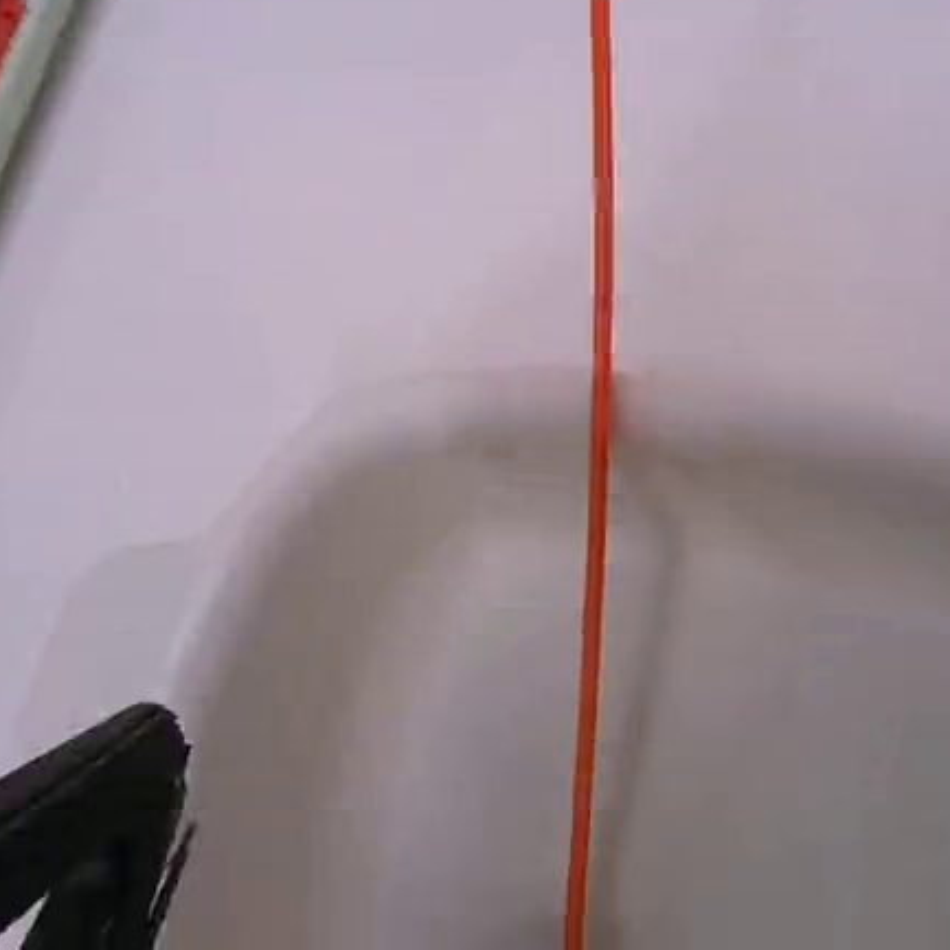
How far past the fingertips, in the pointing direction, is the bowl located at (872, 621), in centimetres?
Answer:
The bowl located at (872, 621): 5.4 cm.
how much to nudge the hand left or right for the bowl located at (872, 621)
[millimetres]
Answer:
About 49 mm right.
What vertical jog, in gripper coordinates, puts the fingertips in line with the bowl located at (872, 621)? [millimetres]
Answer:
It's 25 mm down in the gripper's frame.
